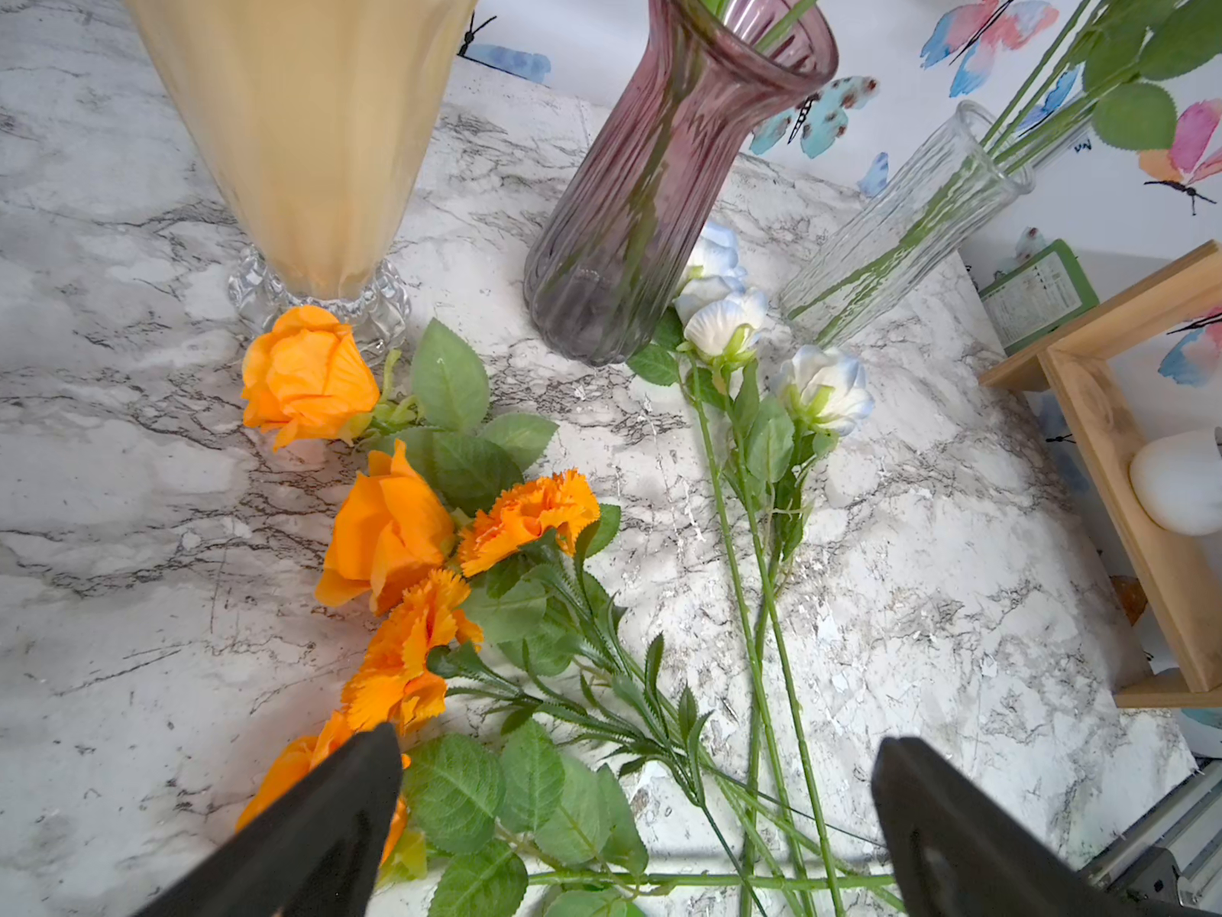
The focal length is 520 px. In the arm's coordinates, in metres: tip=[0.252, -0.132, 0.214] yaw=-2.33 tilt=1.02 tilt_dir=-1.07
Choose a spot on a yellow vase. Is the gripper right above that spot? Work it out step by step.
Yellow vase: at (307, 142)
Going straight down, the gripper lands at: (466, 755)
Offset right in the image ≈ -0.101 m
Offset up in the image ≈ 0.179 m
Image right, in the arm's axes = (cos(yaw), sin(yaw)) = (cos(-2.33), sin(-2.33)) = (-0.688, -0.725)
Image up, in the arm's axes = (-sin(yaw), cos(yaw)) = (0.725, -0.688)
Move = offset right · image right + offset up · image up = -0.101 · (-0.688, -0.725) + 0.179 · (0.725, -0.688) = (0.199, -0.050) m
New position = tip + move = (0.252, -0.132) + (0.199, -0.050) = (0.451, -0.182) m
Length of the move = √(0.199² + (-0.050)²) = 0.205 m
Lined up (within 0.02 m)? 0.205 ≥ 0.02, so no
